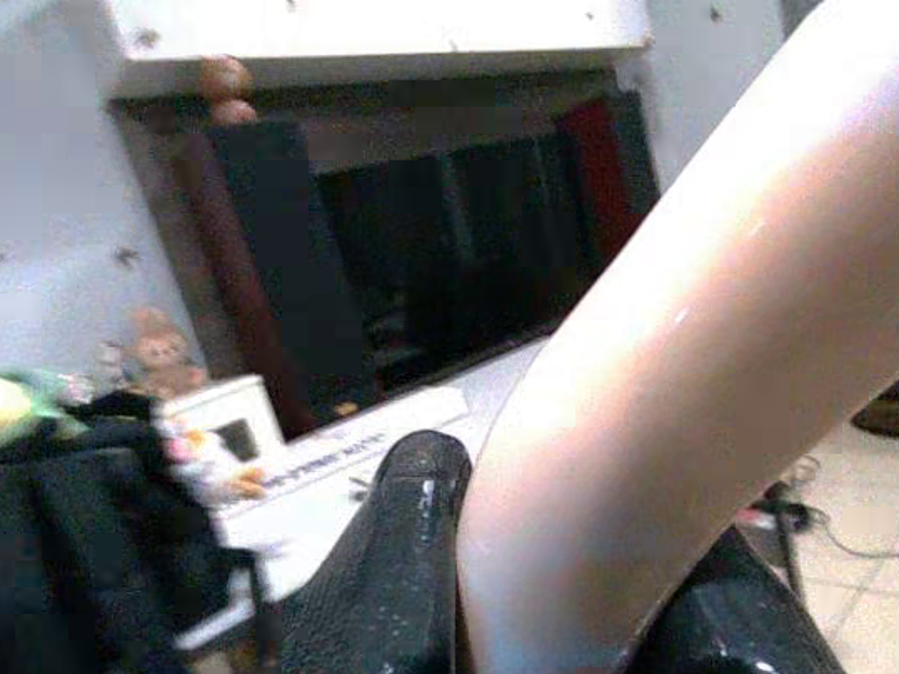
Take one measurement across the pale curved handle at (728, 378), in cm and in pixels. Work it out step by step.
Actual size ≈ 2.4 cm
Endpoints: (601, 282), (815, 444)
Apparent size = √((815 − 601)² + (444 − 282)²) = 268 px
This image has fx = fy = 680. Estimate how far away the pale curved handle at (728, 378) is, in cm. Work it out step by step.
Distance from the camera = focal length × actual size ÷ apparent size = 680 × 2.4 ÷ 268 = 6.1 cm
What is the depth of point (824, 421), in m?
0.060
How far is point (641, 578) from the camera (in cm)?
6.0
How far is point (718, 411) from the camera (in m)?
0.057
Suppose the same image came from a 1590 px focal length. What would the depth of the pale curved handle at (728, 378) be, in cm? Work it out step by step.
Distance from the camera = focal length × actual size ÷ apparent size = 1590 × 2.4 ÷ 268 = 14.2 cm
